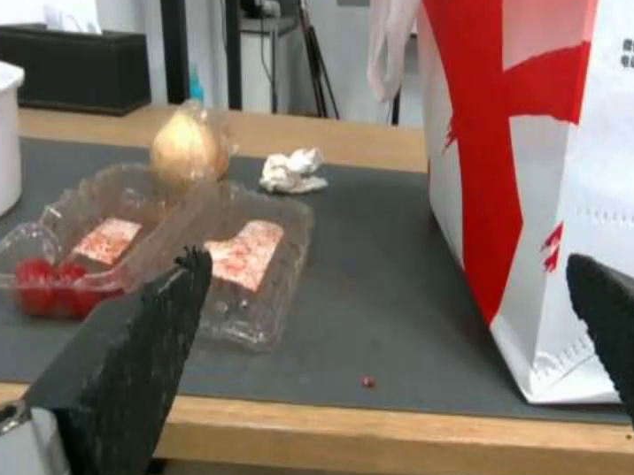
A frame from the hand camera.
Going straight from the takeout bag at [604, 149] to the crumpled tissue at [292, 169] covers 34.6 cm.
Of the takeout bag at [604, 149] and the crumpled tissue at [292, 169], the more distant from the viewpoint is the crumpled tissue.
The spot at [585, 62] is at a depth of 20.9 cm.
